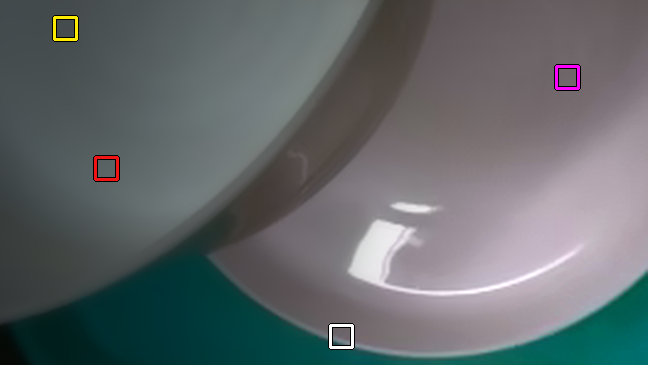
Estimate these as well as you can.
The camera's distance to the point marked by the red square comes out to 137 millimetres.
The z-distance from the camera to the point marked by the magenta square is 235 millimetres.
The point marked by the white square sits 239 millimetres from the camera.
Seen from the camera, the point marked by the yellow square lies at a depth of 146 millimetres.
